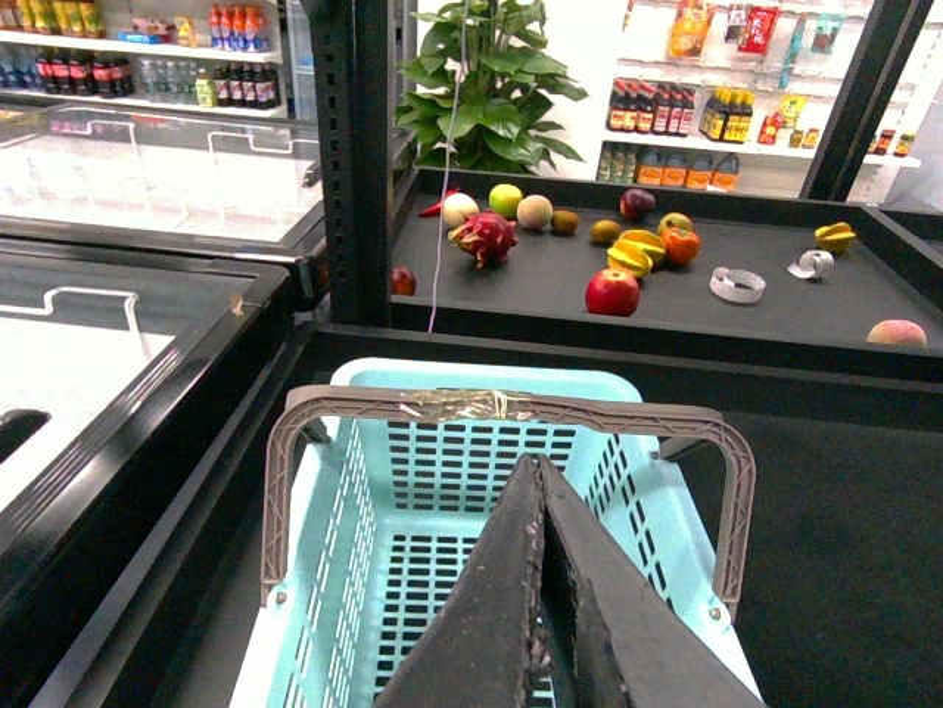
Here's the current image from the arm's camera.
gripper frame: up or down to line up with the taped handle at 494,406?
The gripper should go down.

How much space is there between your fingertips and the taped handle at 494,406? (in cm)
Around 23.6 cm to the taped handle at 494,406.

